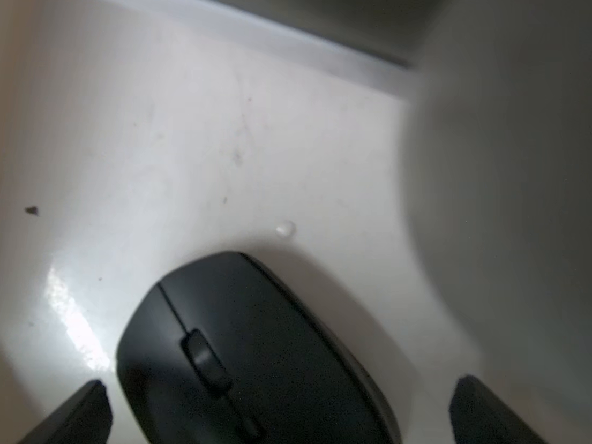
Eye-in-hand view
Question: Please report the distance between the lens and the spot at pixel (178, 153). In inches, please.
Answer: It's 4.5 in away.

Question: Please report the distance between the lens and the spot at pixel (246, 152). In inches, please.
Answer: It's 4.7 in away.

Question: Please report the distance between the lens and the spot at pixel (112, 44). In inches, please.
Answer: It's 4.2 in away.

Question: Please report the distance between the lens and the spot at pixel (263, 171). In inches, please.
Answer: It's 4.7 in away.

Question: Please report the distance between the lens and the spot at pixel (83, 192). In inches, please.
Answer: It's 4.5 in away.

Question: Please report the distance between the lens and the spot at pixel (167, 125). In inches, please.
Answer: It's 4.5 in away.

